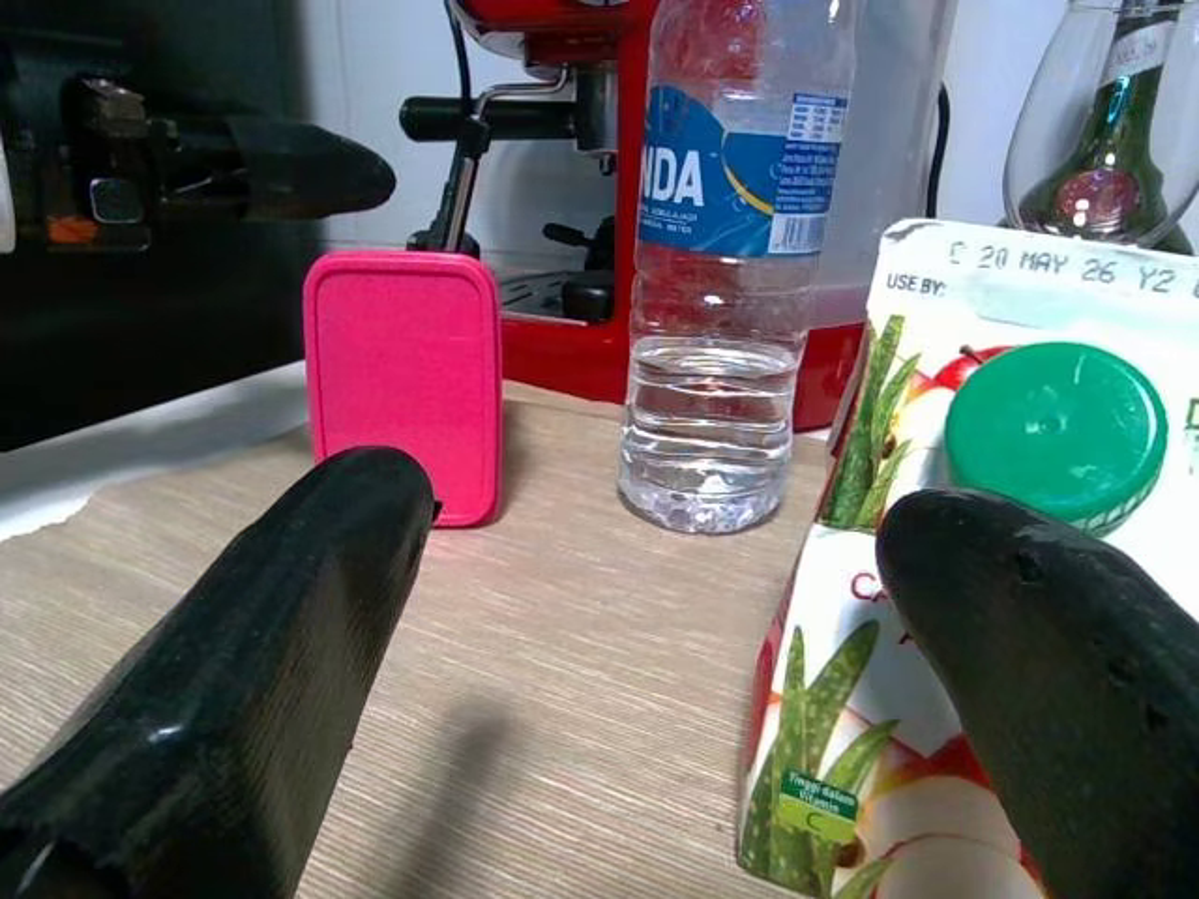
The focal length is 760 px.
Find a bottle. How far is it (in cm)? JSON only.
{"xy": [752, 75], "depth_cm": 21.4}
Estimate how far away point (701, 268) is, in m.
0.23
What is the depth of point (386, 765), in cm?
16.4
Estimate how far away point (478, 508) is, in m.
0.27
